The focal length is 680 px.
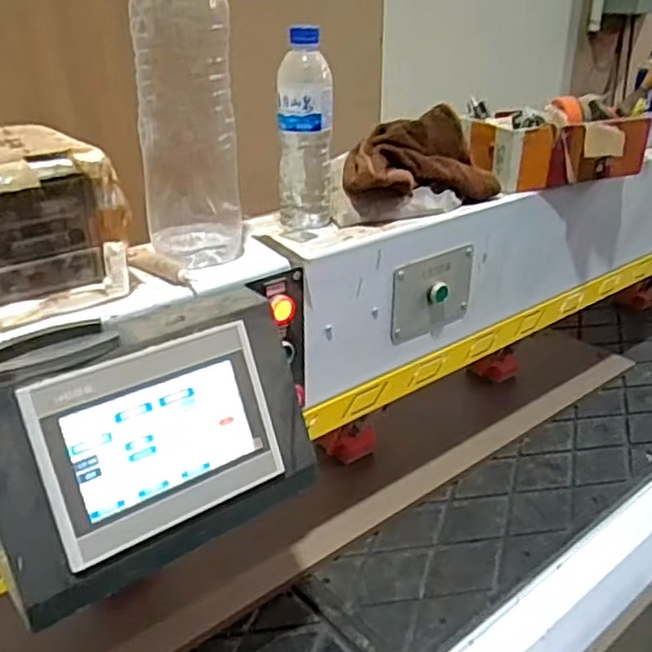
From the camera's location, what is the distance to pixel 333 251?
74.3cm

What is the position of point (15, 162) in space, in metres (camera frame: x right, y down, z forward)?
(-0.243, -0.128, 0.529)

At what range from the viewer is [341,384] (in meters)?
0.822

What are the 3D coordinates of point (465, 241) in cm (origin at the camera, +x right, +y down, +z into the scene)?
(18.4, -11.1, 89.3)

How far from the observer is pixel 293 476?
0.646m

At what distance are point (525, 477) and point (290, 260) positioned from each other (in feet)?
2.030

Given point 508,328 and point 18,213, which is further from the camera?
point 508,328

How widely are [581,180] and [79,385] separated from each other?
75.9 cm

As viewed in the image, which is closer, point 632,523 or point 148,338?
point 148,338

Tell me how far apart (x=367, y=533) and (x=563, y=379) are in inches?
22.51

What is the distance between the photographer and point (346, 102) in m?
2.359

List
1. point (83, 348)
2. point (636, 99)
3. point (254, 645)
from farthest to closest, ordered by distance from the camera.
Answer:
point (636, 99) > point (254, 645) > point (83, 348)

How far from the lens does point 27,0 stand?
5.051 ft

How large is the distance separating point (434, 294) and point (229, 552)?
0.481 meters

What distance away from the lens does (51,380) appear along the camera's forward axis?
1.714ft

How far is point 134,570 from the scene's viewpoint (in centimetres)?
56.4

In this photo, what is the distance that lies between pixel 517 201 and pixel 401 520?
0.498 m

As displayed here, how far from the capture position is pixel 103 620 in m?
0.860

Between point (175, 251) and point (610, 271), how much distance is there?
0.820 m

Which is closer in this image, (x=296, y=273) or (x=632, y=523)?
(x=296, y=273)

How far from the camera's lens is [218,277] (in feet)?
2.204

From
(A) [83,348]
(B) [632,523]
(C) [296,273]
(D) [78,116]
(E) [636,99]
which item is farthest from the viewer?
(D) [78,116]

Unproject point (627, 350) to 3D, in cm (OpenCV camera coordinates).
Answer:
(68.0, 5.6, 152.7)
